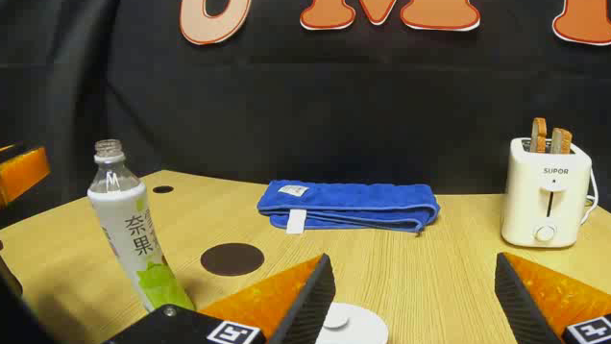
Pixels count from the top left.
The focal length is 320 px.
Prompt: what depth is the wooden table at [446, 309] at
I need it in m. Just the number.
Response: 0.280

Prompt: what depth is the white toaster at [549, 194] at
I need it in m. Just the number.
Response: 0.317

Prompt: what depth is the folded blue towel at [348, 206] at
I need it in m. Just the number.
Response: 0.544

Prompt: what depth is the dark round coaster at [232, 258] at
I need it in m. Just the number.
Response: 0.437

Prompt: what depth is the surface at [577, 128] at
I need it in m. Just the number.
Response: 0.441

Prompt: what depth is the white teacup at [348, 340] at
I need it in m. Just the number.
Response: 0.196

